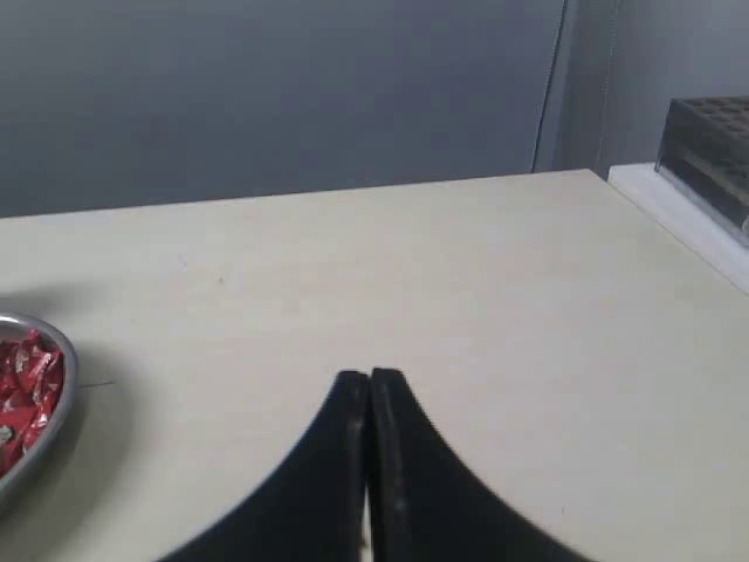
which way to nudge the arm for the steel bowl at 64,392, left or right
Left.
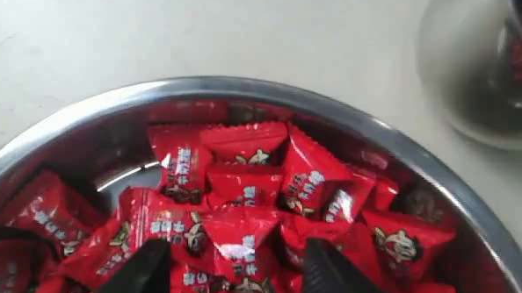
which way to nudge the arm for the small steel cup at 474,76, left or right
Right.
